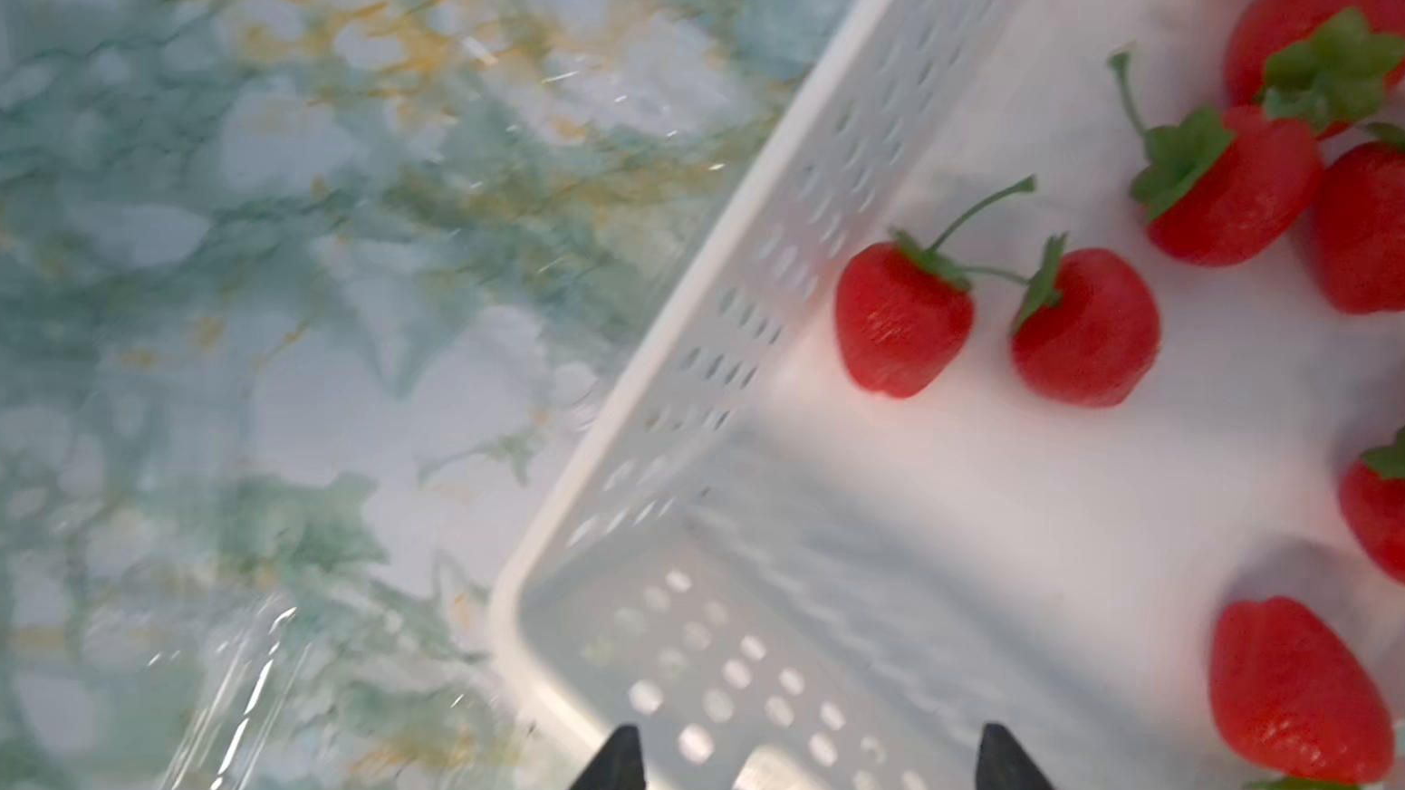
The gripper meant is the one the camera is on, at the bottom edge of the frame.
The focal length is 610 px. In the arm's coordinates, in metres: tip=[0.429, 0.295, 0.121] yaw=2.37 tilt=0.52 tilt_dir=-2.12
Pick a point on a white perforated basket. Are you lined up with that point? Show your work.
White perforated basket: pixel (810, 574)
Where the gripper would land: (834, 595)
Error right in the image ≈ -0.008 m
Error up in the image ≈ 0.006 m
Image right, in the arm's axes = (cos(yaw), sin(yaw)) = (cos(2.37), sin(2.37)) = (-0.717, 0.697)
Image up, in the arm's axes = (-sin(yaw), cos(yaw)) = (-0.697, -0.717)
Move = error right · image right + error up · image up = -0.008 · (-0.717, 0.697) + 0.006 · (-0.697, -0.717) = (0.002, -0.010) m
New position = tip + move = (0.429, 0.295) + (0.002, -0.010) = (0.431, 0.285) m
Length of the move = √(0.002² + (-0.010)²) = 0.010 m
Lined up (within 0.02 m)? 0.010 < 0.02, so yes
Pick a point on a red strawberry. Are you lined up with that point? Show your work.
Red strawberry: pixel (1088, 329)
Where the gripper would land: (834, 595)
Error right in the image ≈ 0.069 m
Error up in the image ≈ 0.075 m
Image right, in the arm's axes = (cos(yaw), sin(yaw)) = (cos(2.37), sin(2.37)) = (-0.717, 0.697)
Image up, in the arm's axes = (-sin(yaw), cos(yaw)) = (-0.697, -0.717)
Move = error right · image right + error up · image up = 0.069 · (-0.717, 0.697) + 0.075 · (-0.697, -0.717) = (-0.102, -0.006) m
New position = tip + move = (0.429, 0.295) + (-0.102, -0.006) = (0.327, 0.289) m
Length of the move = √((-0.102)² + (-0.006)²) = 0.102 m
Lined up (within 0.02 m)? 0.102 ≥ 0.02, so no
